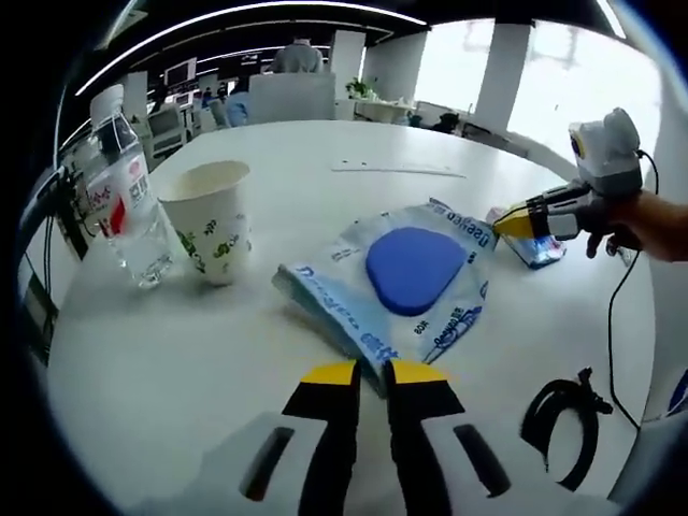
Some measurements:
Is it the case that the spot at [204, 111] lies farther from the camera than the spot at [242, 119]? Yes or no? Yes.
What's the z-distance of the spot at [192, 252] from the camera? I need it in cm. 12.7
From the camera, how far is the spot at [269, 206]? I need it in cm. 24.5
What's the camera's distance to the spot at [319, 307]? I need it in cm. 14.1
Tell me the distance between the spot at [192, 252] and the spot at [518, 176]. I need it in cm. 84.4
